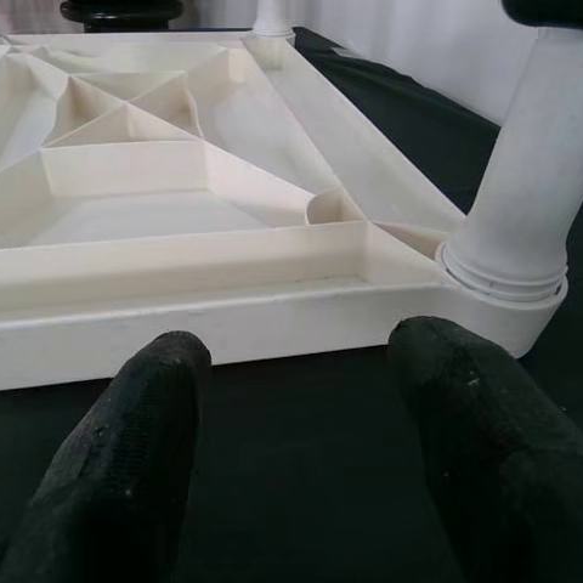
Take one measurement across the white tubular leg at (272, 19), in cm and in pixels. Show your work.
Real size ~ 3.6 cm
Endpoints: (256, 19), (289, 19)
Size in pixels = 289 - 256 = 33 px
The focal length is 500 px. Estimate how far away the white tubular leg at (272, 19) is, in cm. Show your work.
Distance = focal length * real size / size in pixels = 500 * 3.6 / 33 = 54.5 cm
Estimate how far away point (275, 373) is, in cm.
19.8
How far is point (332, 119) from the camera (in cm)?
37.6
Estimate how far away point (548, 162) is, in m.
0.157
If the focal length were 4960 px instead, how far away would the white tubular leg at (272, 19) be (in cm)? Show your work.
Distance = focal length * real size / size in pixels = 4960 * 3.6 / 33 = 541.1 cm
